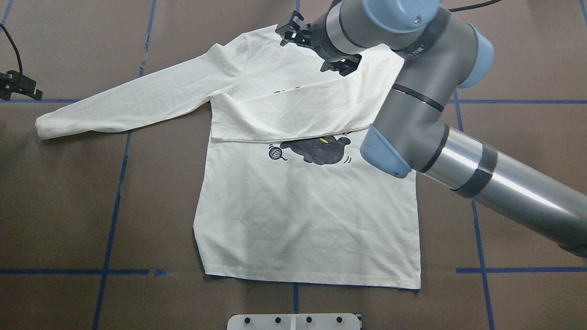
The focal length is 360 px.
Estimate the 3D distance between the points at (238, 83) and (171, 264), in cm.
44.6
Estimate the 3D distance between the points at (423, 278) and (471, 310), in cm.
10.9
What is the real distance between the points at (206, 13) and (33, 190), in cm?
60.4
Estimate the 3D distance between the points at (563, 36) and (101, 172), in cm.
123.6
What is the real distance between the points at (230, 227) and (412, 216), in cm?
40.0
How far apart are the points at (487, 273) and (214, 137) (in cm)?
67.5
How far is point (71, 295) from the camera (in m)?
0.73
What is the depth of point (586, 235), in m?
0.45
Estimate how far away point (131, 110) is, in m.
0.89
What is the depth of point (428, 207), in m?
0.81
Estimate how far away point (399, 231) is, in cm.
78.5
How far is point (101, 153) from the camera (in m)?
0.85
